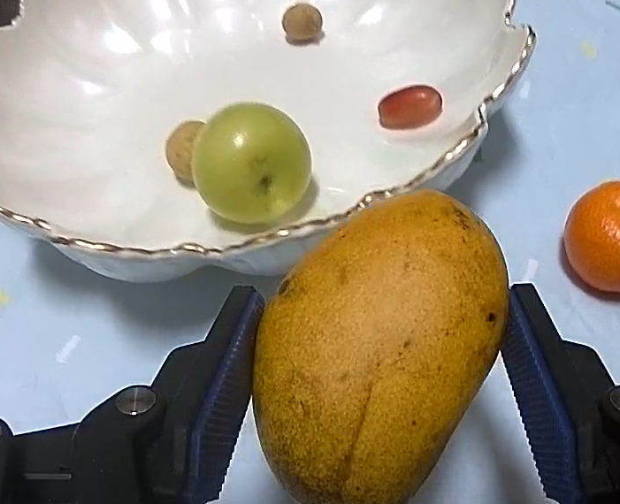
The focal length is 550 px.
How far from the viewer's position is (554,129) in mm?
248

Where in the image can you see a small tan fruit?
(185, 152)

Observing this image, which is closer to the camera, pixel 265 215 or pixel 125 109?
pixel 265 215

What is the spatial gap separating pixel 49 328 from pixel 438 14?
250 millimetres

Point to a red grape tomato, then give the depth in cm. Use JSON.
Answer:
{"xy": [410, 106], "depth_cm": 23.9}

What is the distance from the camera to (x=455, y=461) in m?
0.172

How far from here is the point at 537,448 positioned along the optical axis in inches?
3.44

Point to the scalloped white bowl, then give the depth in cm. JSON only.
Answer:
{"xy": [52, 53], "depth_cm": 27.7}

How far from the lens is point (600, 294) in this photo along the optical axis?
7.73 inches

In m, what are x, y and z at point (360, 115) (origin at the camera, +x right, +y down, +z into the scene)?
(0.024, -0.067, 0.261)

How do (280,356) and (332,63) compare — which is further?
(332,63)

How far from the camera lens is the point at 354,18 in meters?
0.306

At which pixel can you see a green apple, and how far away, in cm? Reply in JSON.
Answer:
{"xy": [253, 161], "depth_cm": 19.9}

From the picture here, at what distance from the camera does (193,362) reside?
0.099m

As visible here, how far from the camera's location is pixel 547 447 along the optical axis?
8.2cm

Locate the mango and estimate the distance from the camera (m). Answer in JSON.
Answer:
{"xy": [379, 354], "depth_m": 0.100}

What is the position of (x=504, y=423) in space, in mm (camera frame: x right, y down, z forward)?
(66, 63, 176)

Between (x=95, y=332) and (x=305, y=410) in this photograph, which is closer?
(x=305, y=410)

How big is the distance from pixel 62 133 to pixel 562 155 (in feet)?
0.839

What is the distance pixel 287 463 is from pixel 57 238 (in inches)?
4.03

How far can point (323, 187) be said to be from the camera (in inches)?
9.28
